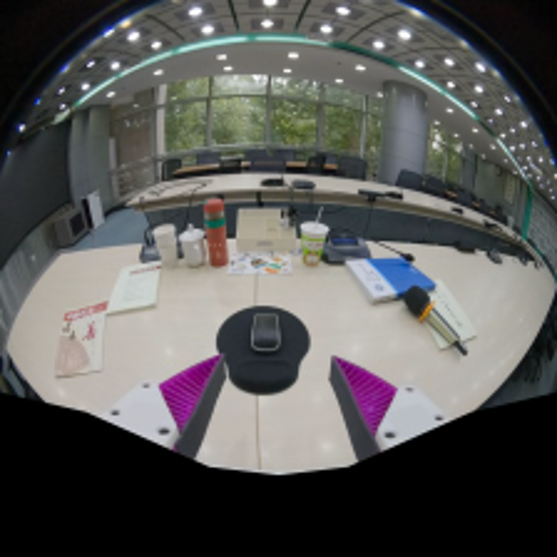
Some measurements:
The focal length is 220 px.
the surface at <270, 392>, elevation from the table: 0 millimeters
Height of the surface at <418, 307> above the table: 43 millimeters
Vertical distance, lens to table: 398 millimeters
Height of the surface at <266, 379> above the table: 15 millimeters
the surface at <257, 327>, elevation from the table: 18 millimeters
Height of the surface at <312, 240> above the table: 103 millimeters
